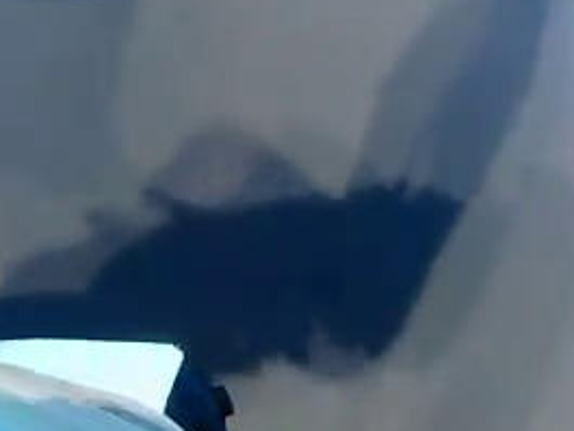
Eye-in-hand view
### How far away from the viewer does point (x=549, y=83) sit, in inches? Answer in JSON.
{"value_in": 15}

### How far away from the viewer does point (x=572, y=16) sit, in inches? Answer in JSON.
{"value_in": 16}

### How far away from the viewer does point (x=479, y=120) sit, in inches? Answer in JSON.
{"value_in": 14}

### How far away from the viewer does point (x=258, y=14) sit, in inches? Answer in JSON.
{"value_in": 12}

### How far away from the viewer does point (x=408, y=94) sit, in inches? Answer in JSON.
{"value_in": 13}

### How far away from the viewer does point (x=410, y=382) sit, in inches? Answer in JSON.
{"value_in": 12}

